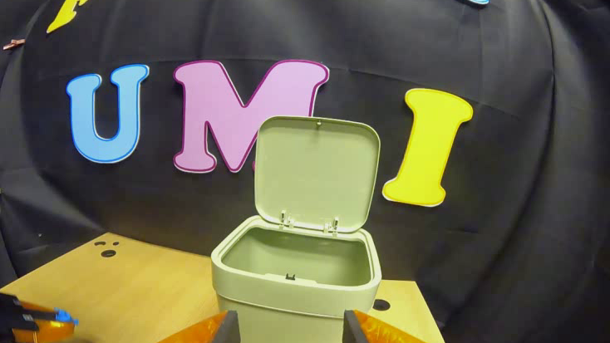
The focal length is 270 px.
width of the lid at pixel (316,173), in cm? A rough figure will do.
around 20 centimeters

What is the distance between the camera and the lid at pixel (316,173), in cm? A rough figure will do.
around 42 centimeters

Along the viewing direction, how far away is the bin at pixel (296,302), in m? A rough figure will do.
around 0.27 meters

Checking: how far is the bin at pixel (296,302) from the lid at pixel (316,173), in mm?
around 233 millimeters

